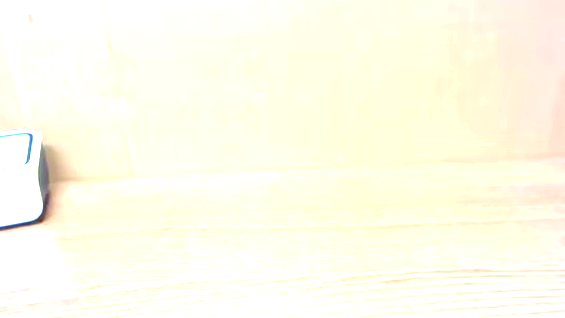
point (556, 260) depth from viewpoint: 42.9 centimetres.
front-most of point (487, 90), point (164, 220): Point (164, 220).
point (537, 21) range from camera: 59.4 centimetres.
